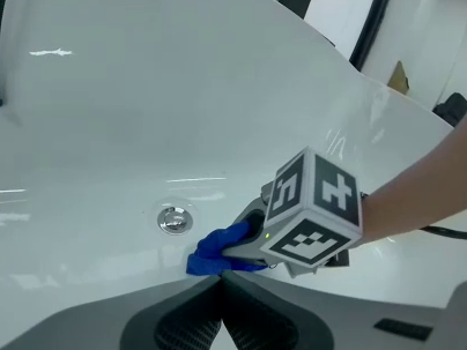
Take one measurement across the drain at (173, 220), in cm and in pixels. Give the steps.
Actual size: about 6.4 cm
Edge pixels: (157, 220), (192, 220)
Size in the image = 192 - 157 = 35 px
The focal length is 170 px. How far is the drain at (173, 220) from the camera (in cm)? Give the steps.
Distance = focal length * actual size / size in the image = 170 * 6.4 / 35 = 31.1 cm
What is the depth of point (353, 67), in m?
0.431
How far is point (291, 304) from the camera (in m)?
0.065
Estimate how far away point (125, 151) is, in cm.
29.4
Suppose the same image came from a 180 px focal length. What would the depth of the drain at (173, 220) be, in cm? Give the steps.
Distance = focal length * actual size / size in the image = 180 * 6.4 / 35 = 32.9 cm
